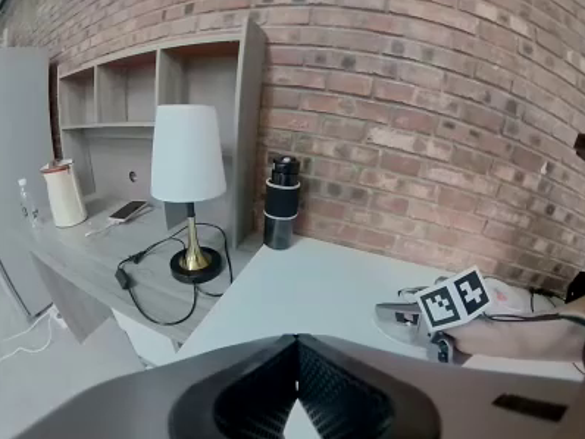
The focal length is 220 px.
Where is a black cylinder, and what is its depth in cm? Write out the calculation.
Position in the image: (282, 200)
Opposite edges: (278, 249), (284, 156)
Span in pixels = sqrt((284 - 278)^2 + (249 - 156)^2) = 93 px
Real span ≈ 25.2 cm
Depth = focal length * real span / span in pixels = 220 * 25.2 / 93 = 59.6 cm
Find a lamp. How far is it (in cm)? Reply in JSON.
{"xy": [187, 175], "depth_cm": 37.7}
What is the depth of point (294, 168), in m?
0.539
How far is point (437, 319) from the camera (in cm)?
27.9
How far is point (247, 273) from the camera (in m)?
0.525
